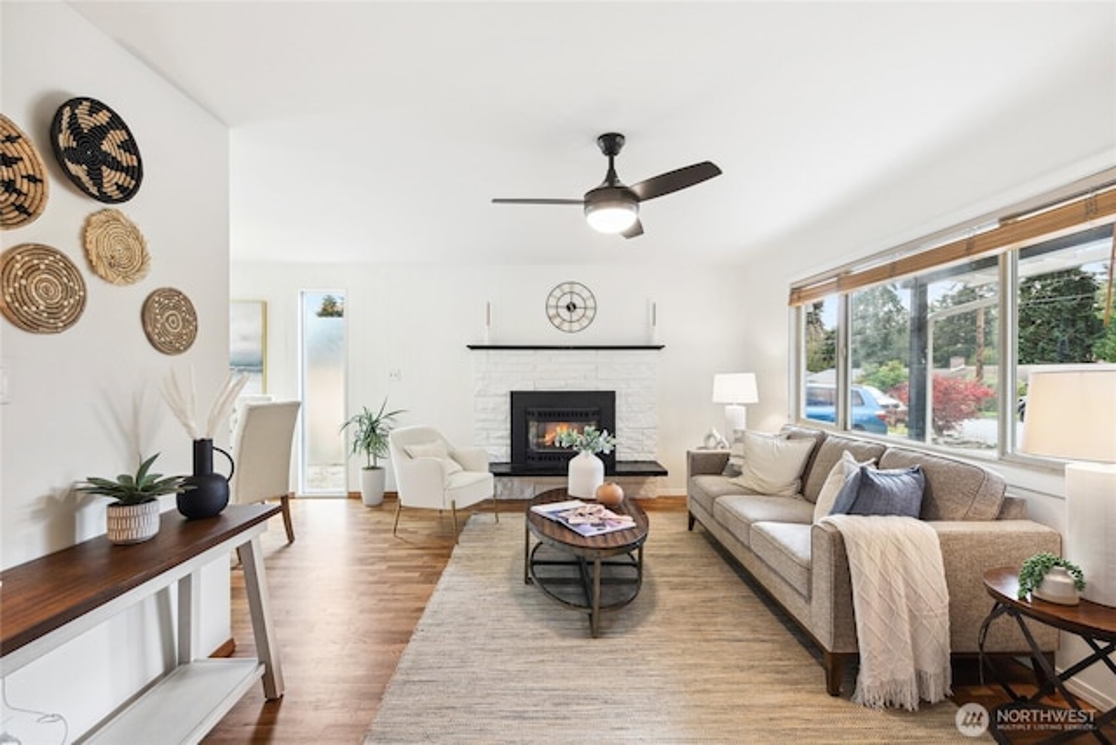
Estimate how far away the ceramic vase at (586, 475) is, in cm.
315.6
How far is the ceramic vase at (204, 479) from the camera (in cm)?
180.7
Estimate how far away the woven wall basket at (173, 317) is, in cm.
192.2
